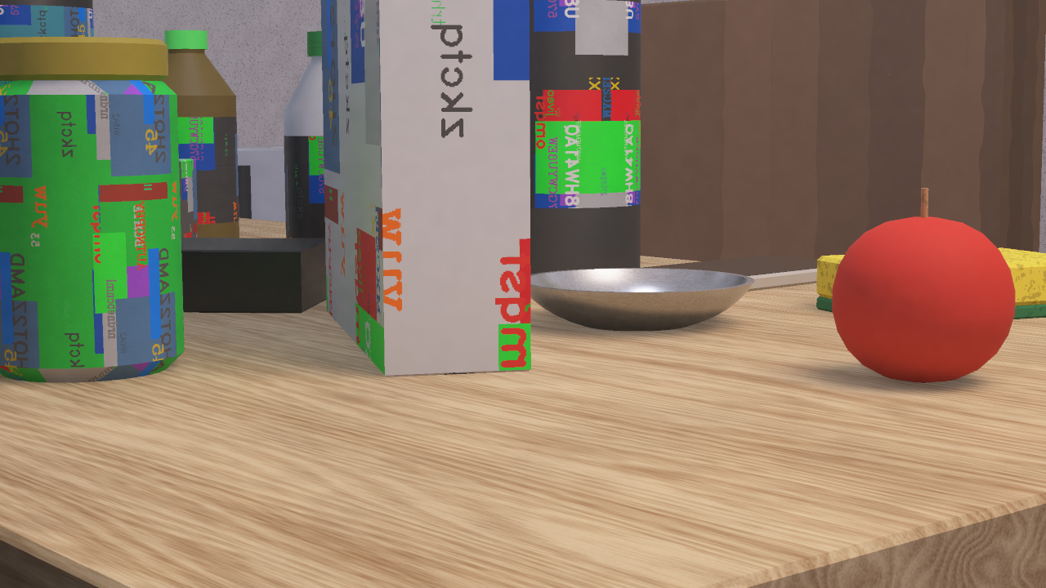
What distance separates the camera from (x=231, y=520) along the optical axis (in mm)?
390

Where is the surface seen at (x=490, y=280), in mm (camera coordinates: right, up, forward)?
(-12, 5, 599)

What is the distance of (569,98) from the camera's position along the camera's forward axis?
914mm

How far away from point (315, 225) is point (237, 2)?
14.668 feet

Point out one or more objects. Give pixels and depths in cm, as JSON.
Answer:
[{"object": "jar", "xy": [88, 210], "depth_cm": 57.6}]

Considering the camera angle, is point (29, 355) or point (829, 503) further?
point (29, 355)

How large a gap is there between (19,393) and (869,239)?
29.7 cm

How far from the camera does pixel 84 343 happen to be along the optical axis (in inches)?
22.84

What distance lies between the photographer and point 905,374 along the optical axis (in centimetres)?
56.4

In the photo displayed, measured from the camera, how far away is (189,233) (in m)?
1.09

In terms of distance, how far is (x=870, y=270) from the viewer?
21.99 inches

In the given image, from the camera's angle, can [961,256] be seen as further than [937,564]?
Yes

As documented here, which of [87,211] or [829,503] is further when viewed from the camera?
[87,211]

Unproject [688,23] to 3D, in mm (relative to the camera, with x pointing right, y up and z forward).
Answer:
(255, 418, 2543)

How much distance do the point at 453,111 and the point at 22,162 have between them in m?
0.15

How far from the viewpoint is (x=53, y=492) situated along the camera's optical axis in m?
0.42

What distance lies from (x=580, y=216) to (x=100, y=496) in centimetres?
53.5

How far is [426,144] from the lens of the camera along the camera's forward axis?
588mm
